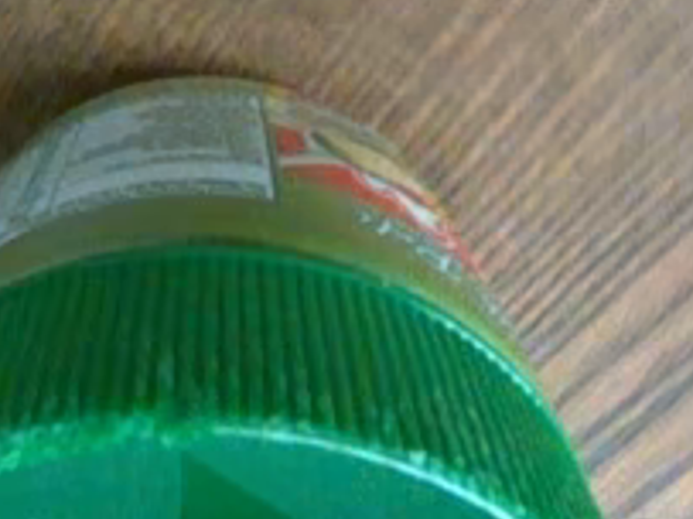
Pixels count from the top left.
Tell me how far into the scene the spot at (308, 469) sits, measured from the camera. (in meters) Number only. 0.065
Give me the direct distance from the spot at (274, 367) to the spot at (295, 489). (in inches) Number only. 0.3
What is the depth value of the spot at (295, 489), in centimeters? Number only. 6.6
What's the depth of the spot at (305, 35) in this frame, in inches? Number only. 5.4
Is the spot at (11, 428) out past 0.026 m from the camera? yep
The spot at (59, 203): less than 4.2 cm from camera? nope
